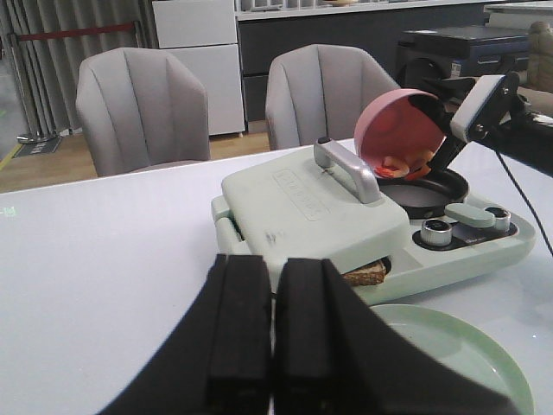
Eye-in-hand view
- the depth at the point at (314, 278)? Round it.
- The camera is 0.10 m from the point at (314, 278).
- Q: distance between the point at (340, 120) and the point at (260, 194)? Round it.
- Around 1.02 m, point to point.
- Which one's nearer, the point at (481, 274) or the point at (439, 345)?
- The point at (439, 345), I think.
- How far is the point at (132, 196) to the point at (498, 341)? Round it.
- Close to 0.64 m.
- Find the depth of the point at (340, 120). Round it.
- Roughly 1.51 m from the viewpoint.
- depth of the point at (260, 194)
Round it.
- The camera is 0.54 m from the point at (260, 194).
